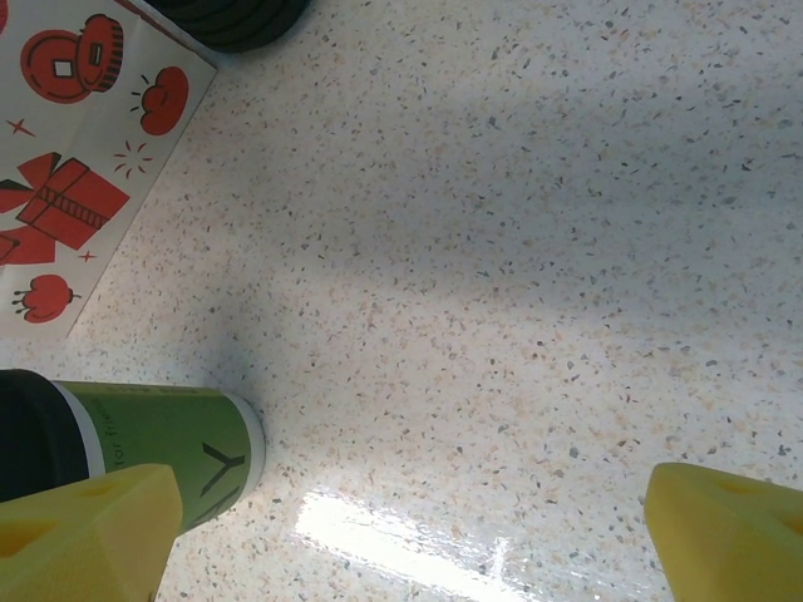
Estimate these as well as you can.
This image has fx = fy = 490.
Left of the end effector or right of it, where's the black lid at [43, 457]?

It's left for the black lid at [43, 457].

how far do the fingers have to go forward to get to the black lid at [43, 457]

Approximately 4.6 centimeters.

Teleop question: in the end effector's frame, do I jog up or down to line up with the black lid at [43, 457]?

It's down.

